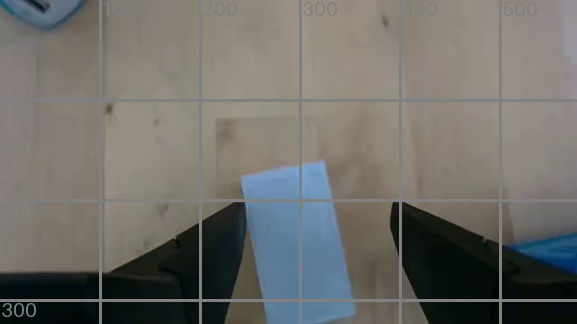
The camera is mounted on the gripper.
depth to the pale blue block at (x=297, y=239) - 11.2 cm
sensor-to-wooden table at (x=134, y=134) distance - 11.7 cm
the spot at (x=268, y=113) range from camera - 12.5 cm
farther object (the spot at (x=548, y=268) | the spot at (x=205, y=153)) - The spot at (x=205, y=153)
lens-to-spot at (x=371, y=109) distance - 13.2 cm
